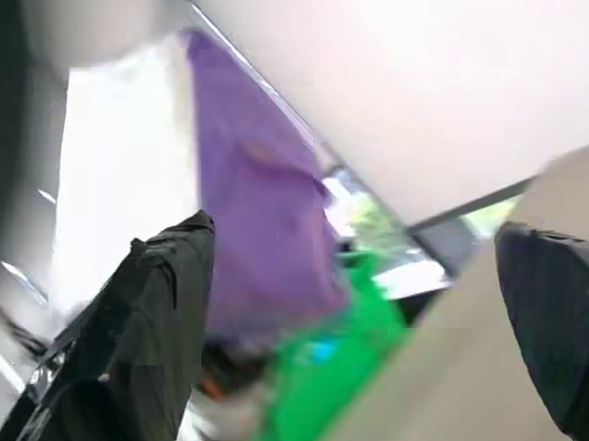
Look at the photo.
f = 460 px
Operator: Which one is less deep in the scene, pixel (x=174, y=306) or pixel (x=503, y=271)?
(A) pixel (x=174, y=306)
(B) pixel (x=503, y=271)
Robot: (A) pixel (x=174, y=306)
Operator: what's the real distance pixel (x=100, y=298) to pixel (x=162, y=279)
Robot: 0.9 centimetres
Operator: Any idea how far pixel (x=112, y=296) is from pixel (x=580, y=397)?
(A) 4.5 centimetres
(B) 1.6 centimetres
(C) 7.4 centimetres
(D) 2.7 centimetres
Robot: (C) 7.4 centimetres
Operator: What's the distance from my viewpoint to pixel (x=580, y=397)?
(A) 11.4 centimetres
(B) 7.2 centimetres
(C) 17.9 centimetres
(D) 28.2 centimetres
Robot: (B) 7.2 centimetres
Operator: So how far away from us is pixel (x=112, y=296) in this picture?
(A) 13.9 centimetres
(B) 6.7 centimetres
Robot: (B) 6.7 centimetres
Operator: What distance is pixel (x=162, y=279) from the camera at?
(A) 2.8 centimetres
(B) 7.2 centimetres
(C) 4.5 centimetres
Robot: (B) 7.2 centimetres
